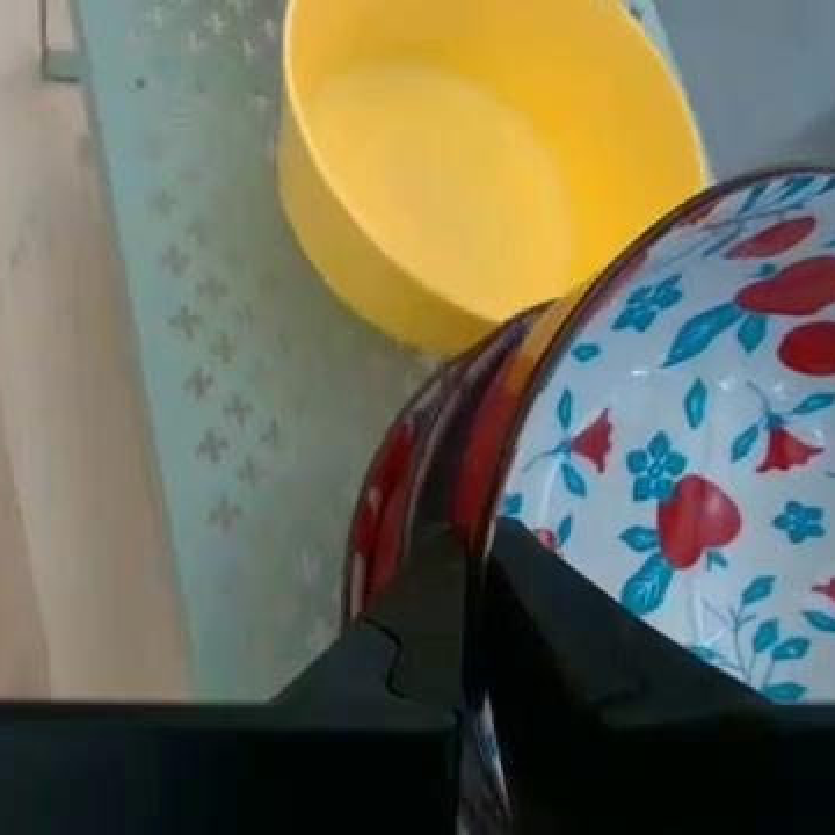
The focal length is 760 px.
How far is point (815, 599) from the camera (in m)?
0.158
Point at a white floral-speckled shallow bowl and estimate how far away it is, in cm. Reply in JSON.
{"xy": [773, 465], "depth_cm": 16.1}
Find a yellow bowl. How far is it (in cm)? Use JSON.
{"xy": [490, 140], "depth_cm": 23.1}
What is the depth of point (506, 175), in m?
0.229
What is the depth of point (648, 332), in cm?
14.3
